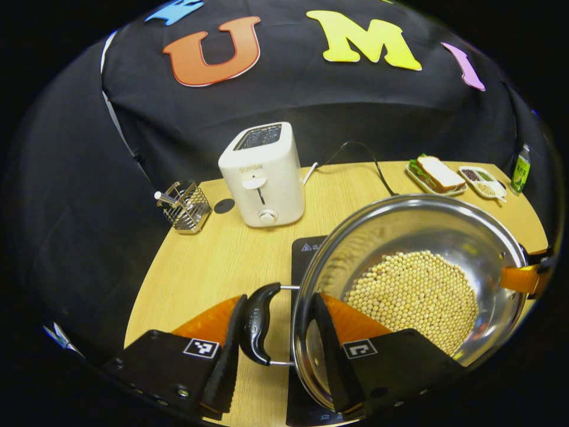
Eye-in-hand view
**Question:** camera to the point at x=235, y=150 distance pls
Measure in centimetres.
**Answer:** about 28.0 cm

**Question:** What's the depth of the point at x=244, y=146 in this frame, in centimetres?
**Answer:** about 29.4 cm

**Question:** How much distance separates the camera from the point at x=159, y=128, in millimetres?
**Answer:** about 444 mm

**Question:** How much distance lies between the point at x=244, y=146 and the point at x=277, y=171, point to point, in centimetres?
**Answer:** about 8.6 cm

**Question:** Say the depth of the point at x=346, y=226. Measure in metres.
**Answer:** about 0.166 m

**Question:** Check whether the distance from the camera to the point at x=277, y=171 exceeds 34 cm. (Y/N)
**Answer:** N

